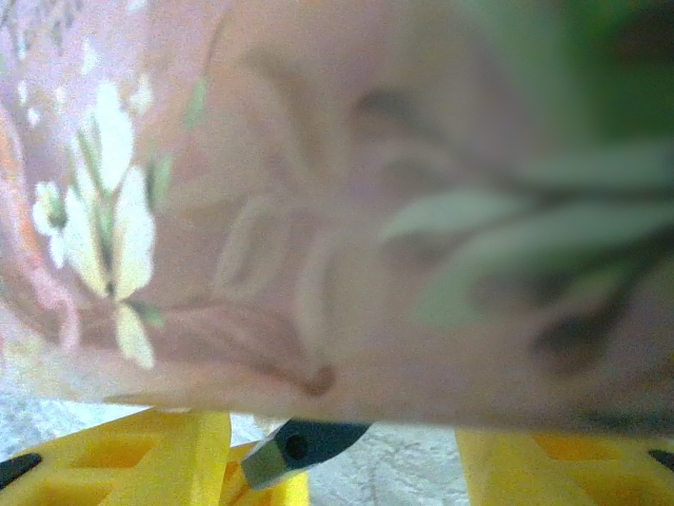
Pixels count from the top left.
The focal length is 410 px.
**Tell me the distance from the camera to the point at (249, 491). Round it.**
0.10 m.

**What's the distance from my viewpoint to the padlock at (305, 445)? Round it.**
0.09 m.

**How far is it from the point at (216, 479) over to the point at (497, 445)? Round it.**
0.06 m.

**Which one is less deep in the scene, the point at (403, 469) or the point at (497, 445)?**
The point at (497, 445).

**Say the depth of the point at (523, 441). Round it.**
0.07 m.

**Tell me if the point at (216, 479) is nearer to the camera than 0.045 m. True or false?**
False.

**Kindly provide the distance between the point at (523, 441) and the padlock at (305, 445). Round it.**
0.05 m.

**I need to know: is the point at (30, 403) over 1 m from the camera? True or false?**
False.

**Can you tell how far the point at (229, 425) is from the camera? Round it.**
0.09 m.

